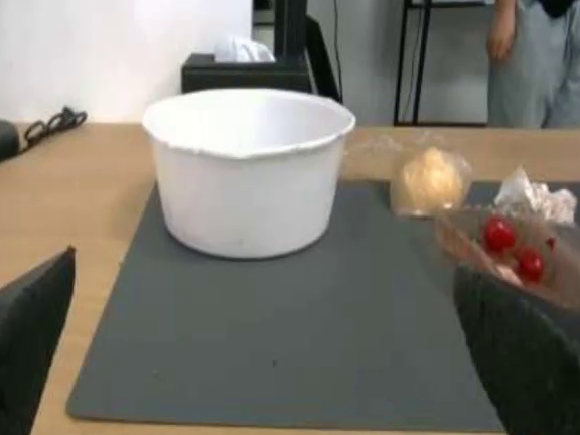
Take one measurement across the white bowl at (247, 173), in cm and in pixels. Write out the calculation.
True size ≈ 18.1 cm
Endpoints: (157, 173), (337, 173)
Apparent size = 337 - 157 = 180 px
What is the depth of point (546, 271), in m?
0.44
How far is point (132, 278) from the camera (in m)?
0.47
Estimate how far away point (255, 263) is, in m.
0.49
